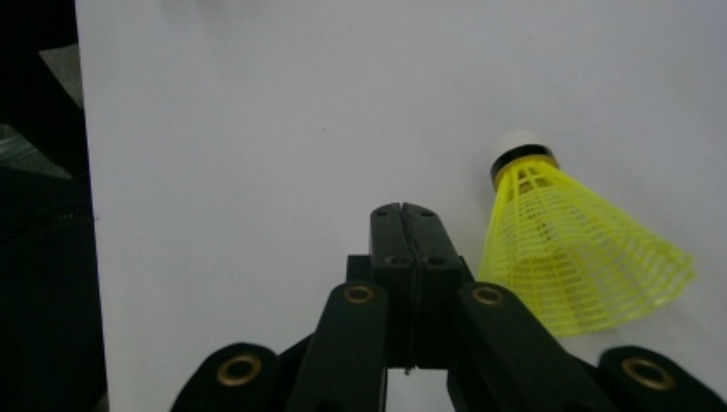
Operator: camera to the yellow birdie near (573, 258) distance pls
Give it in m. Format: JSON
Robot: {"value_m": 0.149}
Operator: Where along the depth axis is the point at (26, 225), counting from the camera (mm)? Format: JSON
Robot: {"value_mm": 242}
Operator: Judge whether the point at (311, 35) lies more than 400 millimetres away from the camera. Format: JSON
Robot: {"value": false}
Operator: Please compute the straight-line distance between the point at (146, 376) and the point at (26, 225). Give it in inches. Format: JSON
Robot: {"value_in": 6.4}
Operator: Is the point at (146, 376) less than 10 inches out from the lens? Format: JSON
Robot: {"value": true}
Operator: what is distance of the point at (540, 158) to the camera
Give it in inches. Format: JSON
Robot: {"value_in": 5.7}
